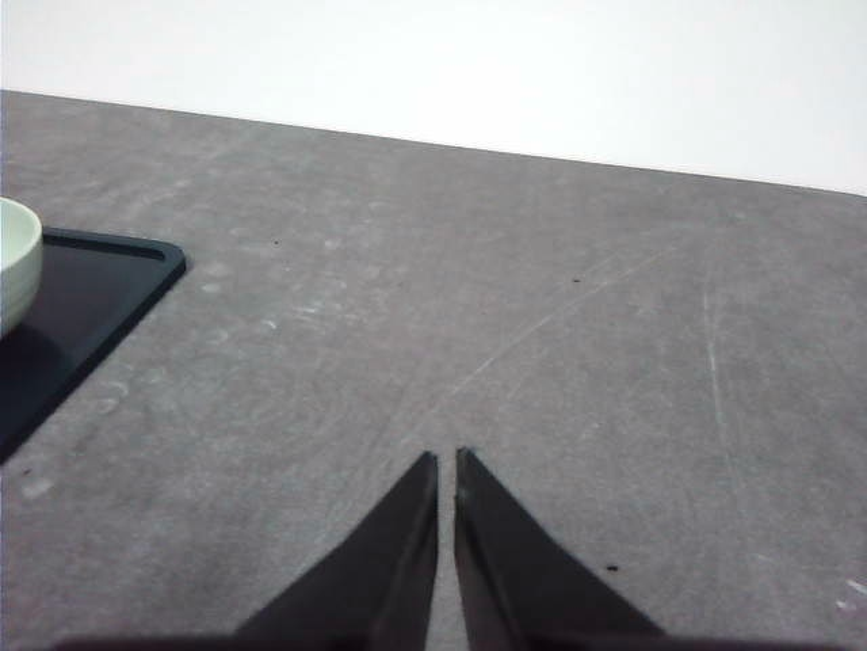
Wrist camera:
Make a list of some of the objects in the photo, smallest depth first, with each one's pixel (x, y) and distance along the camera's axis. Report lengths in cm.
1. white bowl: [20, 231], 32.7 cm
2. black tray: [95, 288], 37.8 cm

